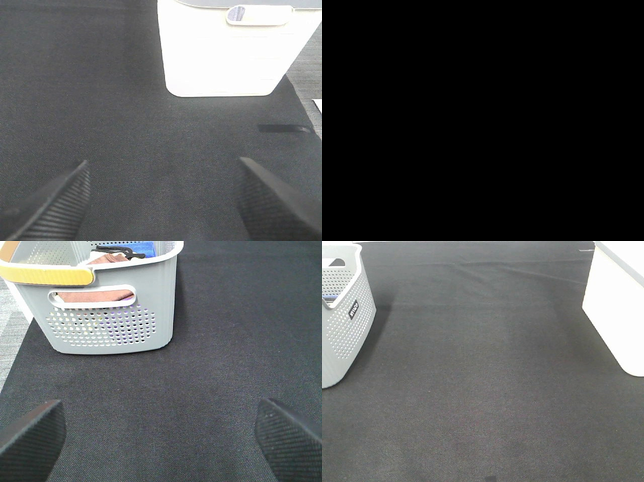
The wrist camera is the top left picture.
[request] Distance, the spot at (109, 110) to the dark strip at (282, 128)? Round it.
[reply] 0.30 metres
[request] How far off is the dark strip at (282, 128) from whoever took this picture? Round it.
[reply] 0.44 metres
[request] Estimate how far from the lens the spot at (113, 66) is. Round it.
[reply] 0.52 metres
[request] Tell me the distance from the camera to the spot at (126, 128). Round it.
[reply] 0.42 metres
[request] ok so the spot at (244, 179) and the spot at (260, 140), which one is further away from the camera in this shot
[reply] The spot at (260, 140)
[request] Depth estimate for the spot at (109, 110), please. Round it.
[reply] 0.44 metres
